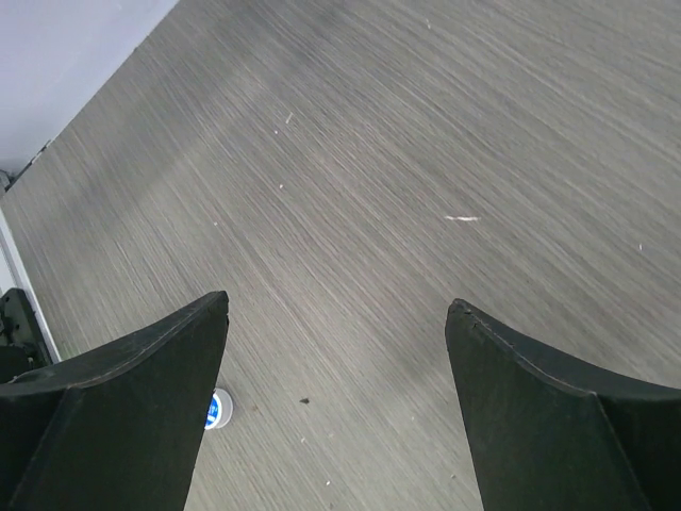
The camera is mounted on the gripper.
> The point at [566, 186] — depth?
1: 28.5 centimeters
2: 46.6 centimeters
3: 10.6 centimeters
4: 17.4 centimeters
1: 28.5 centimeters
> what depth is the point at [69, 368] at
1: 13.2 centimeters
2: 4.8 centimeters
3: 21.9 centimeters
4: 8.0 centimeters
4: 8.0 centimeters
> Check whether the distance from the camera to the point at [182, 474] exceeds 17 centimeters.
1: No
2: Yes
1: No
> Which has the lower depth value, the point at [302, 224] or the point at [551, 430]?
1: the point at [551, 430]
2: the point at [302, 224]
1: the point at [551, 430]
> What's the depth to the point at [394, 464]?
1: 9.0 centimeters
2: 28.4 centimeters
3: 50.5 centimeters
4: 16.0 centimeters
2: 28.4 centimeters
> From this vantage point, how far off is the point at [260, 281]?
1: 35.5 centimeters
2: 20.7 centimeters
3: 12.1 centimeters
1: 35.5 centimeters
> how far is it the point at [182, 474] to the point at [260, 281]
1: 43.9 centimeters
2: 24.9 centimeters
2: 24.9 centimeters
